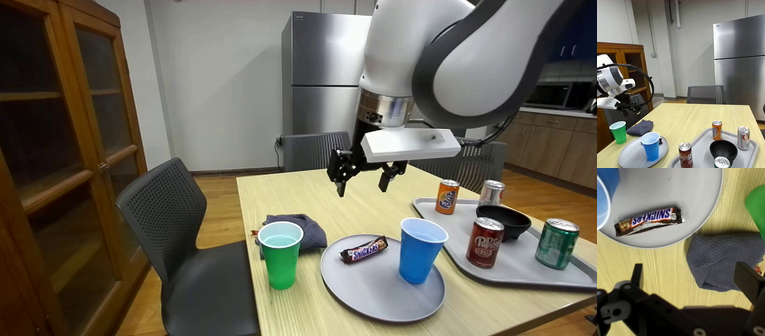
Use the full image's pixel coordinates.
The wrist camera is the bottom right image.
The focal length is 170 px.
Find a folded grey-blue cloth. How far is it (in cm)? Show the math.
Position in the image: (720, 261)
Endpoints: (687, 264), (762, 261)
Size in pixels = sqrt((762 - 687)^2 + (264 - 261)^2) = 75 px
True size: about 17.6 cm
Depth = focal length * true size / size in pixels = 170 * 17.6 / 75 = 39.9 cm
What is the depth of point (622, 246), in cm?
39.7
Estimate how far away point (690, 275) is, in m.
0.455
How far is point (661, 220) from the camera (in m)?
0.319
